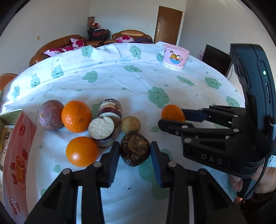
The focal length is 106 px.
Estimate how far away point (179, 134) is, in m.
0.120
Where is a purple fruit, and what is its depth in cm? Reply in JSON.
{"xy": [50, 114], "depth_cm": 11.1}
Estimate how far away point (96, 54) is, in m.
0.292
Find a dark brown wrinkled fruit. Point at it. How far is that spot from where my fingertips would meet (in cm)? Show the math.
Where the fingertips would meet: at (135, 145), depth ≈ 13.1 cm
Dark brown wrinkled fruit: at (135, 148), depth ≈ 11.0 cm
Forward = object depth - fingertip depth = 11.0 - 13.1 = -2.1 cm
Right of the fingertips ≈ 0.0 cm
Down from the fingertips ≈ -0.2 cm
Straight-line distance = √(forward² + right² + down²) = √((-2.1)² + 0.0² + (-0.2)²) = 2.1 cm
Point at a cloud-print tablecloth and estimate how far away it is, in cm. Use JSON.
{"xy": [120, 82], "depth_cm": 23.8}
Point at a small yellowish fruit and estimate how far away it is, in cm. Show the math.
Position in the image: (130, 124)
Edges: (120, 126), (140, 122)
Span in the image = √((140 - 120)² + (126 - 122)²) = 20 px
Real span ≈ 2.6 cm
Depth = focal length × real span / span in the image = 106 × 2.6 / 20 = 13.8 cm
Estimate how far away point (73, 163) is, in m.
0.095
